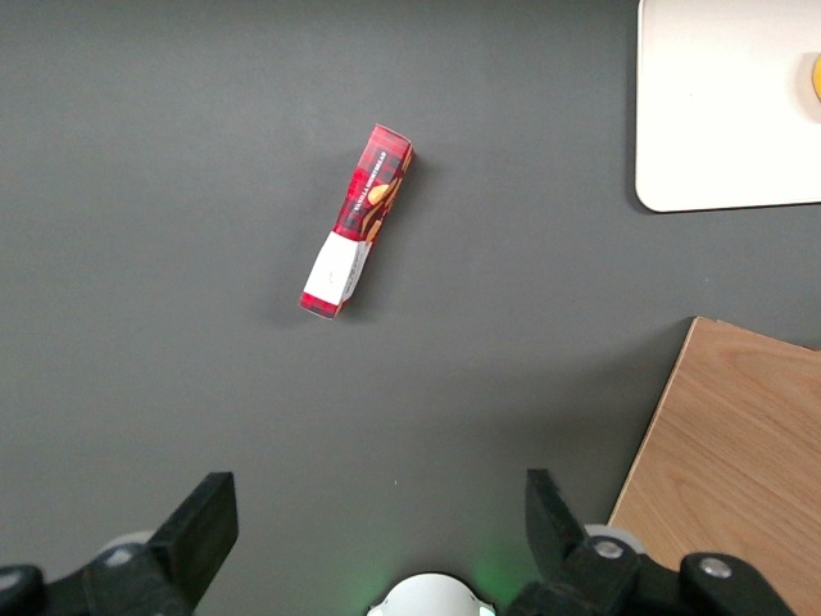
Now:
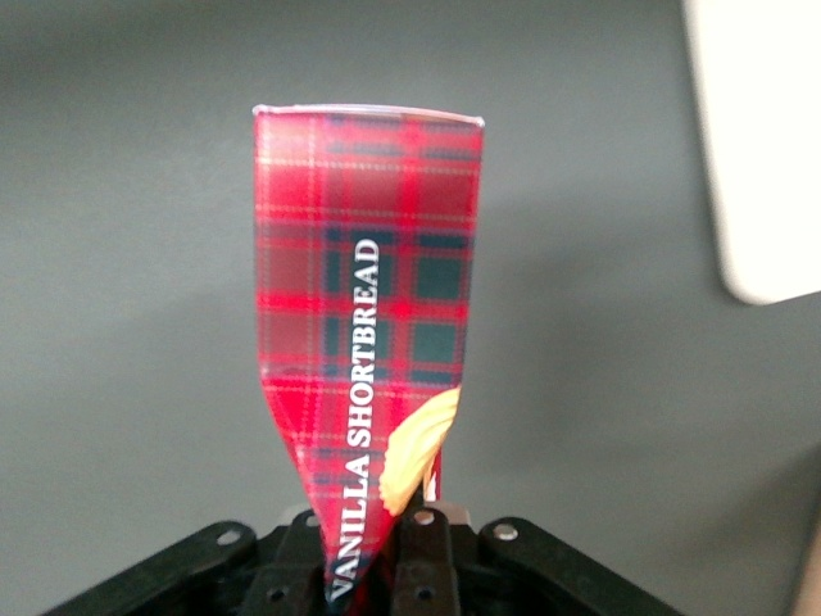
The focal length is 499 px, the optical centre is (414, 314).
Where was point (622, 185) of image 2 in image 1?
[575, 117]
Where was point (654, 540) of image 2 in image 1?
[552, 368]
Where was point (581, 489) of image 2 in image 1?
[511, 319]
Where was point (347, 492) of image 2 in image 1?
moved
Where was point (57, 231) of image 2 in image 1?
[212, 61]
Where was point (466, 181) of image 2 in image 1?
moved
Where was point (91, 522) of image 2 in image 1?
[172, 271]
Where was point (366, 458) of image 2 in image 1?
moved
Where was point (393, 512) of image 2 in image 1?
moved
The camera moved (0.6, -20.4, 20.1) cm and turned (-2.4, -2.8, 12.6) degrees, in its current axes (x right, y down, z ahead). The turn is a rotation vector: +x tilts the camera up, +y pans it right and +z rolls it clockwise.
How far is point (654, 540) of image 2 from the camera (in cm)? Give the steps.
Match in image 1: (552, 368)
Lens distortion: small
With the camera's turn undone = (552, 368) rotated by (2.4, 2.8, -12.6) degrees = (584, 313)
Shift in y = 313 - 540 = -227 px
Pixels from centre = 313 - 314 = -1 px
Depth = (focal length · move down - pixels from centre · move ahead) / shift = (499 · (-20.4) - (-1) · 20.1) / (-227) = (-10179.6 - (-20.1)) / (-227) = -10159.5 / (-227) = 44.8 cm
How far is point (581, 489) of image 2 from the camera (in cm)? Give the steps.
Match in image 1: (511, 319)
Lens distortion: small
With the camera's turn undone = (511, 319) rotated by (2.4, 2.8, -12.6) degrees = (533, 274)
Shift in y = 274 - 489 = -215 px
Pixels from centre = 274 - 314 = -40 px
Depth = (focal length · move down - pixels from centre · move ahead) / shift = (499 · (-20.4) - (-40) · 20.1) / (-215) = (-10179.6 - (-804)) / (-215) = -9375.6 / (-215) = 43.6 cm
